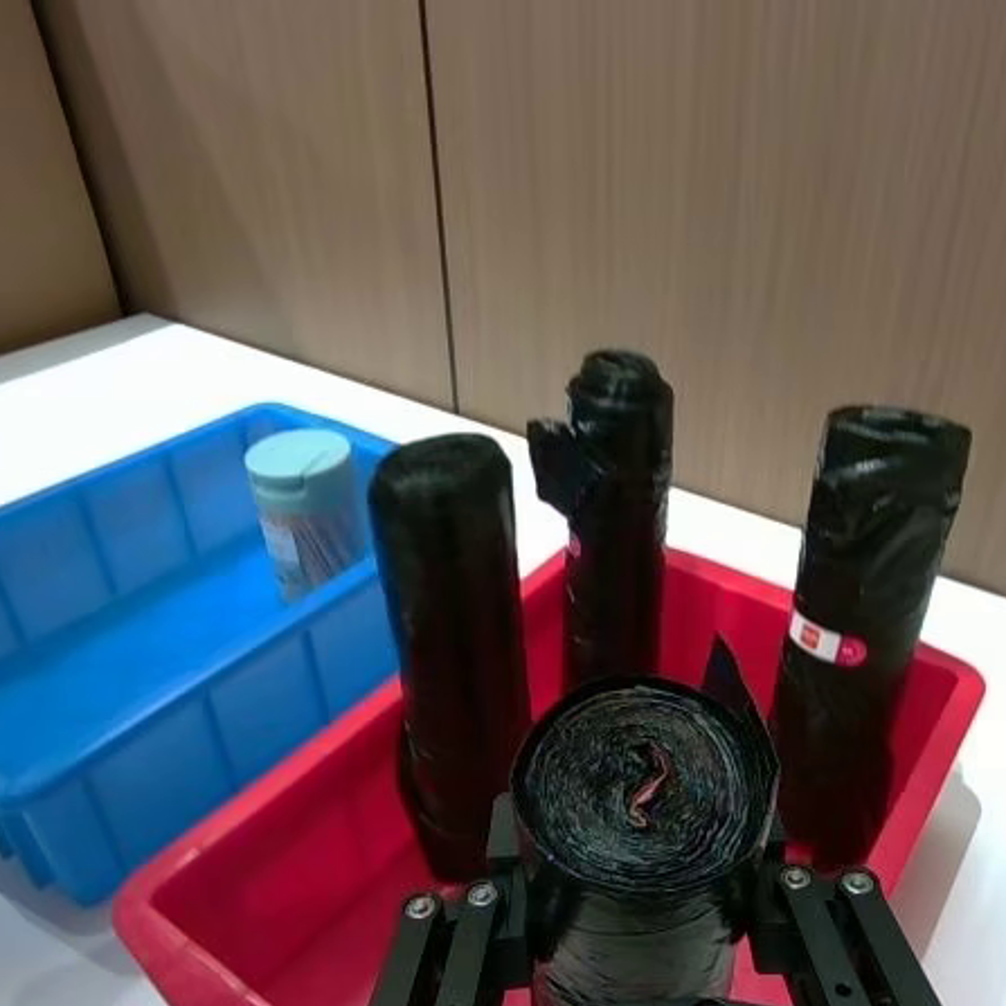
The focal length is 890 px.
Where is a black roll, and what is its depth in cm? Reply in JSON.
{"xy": [439, 496], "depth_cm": 23.9}
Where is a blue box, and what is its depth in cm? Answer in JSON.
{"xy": [109, 665], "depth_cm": 41.2}
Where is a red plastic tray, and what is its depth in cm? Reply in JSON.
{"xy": [259, 923], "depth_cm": 27.4}
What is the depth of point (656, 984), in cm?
13.5
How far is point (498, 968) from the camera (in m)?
0.137
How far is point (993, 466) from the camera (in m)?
0.452
